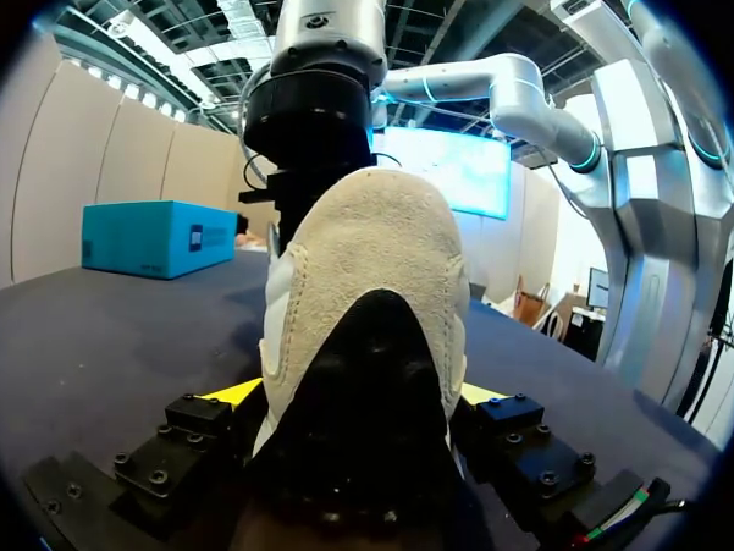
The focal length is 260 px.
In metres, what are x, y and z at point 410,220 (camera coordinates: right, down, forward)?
(0.015, -0.019, 0.087)

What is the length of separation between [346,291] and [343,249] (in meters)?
0.01

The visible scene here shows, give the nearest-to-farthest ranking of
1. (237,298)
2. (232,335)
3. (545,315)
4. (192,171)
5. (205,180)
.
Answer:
(232,335), (237,298), (545,315), (192,171), (205,180)

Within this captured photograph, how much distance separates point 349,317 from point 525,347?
31.0cm

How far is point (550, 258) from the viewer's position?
2.40 metres

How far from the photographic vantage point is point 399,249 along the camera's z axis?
8.5 centimetres

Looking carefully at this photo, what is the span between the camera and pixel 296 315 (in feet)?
0.27

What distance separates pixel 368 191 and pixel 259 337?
0.20m

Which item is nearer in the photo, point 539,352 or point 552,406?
point 552,406

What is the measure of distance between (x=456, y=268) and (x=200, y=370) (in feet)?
0.58

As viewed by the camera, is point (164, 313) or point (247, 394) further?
point (164, 313)

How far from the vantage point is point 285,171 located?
16.1 cm

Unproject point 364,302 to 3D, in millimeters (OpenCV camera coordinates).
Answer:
(-1, 8, 78)

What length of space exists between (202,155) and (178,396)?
2.79 m

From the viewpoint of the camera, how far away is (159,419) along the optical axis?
89 millimetres

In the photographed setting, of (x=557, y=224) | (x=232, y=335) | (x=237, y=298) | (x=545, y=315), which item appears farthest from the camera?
(x=557, y=224)

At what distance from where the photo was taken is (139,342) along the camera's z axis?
0.15 m

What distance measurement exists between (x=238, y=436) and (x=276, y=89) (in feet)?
0.49

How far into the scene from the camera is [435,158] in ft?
6.07

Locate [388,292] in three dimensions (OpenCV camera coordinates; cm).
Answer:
(0.7, 0.5, 7.9)

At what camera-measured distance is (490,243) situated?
2.16 m

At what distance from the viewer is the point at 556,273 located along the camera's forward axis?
243.2cm

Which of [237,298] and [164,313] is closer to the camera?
[164,313]
